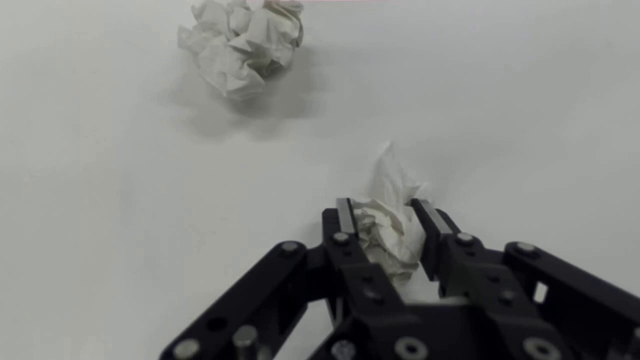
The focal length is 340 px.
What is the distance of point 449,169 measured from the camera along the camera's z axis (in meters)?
0.17

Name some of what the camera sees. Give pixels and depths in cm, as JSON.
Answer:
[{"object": "loose paper wad", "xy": [242, 49], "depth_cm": 13.2}, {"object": "crumpled paper", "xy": [392, 238], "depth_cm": 15.0}]

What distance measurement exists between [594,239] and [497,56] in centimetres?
10.9

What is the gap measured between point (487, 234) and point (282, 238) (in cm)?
10.6

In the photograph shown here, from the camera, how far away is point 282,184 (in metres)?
0.17

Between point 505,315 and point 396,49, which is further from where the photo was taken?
point 396,49

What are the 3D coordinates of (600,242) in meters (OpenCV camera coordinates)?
(0.151, 0.033, 0.181)

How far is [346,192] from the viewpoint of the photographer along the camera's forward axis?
17.3 centimetres

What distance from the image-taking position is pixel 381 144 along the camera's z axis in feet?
0.56

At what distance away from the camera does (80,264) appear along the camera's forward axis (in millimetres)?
172

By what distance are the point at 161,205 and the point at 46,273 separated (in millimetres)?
68

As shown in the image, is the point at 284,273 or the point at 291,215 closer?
the point at 284,273

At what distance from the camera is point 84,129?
0.17 meters

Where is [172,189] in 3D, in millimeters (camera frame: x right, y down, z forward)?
(-71, 5, 169)

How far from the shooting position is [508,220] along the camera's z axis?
178 mm

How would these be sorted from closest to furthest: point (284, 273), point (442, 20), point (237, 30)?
point (284, 273), point (237, 30), point (442, 20)

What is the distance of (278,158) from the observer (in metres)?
0.17

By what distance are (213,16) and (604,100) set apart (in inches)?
7.54
